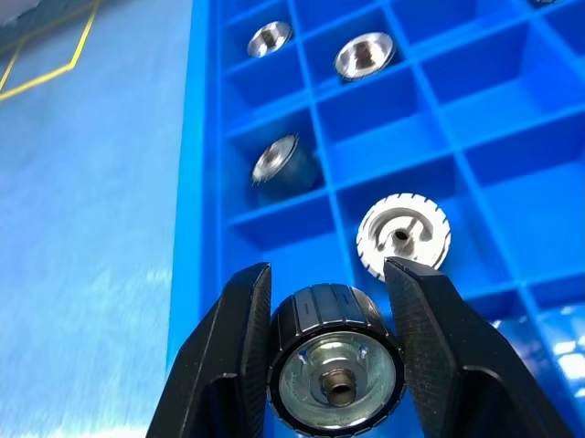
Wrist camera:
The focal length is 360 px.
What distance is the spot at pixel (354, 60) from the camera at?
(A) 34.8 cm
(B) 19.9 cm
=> (B) 19.9 cm
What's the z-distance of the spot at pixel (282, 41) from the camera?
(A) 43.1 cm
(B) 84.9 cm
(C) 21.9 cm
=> (C) 21.9 cm
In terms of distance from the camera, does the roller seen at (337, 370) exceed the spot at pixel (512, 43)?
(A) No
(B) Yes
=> (A) No
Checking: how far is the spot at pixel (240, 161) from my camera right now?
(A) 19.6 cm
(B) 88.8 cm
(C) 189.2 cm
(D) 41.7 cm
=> (A) 19.6 cm
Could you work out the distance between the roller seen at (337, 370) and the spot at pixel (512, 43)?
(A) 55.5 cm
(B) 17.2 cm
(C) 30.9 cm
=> (B) 17.2 cm
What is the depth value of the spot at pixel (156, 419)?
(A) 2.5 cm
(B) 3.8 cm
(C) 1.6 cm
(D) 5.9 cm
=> (D) 5.9 cm
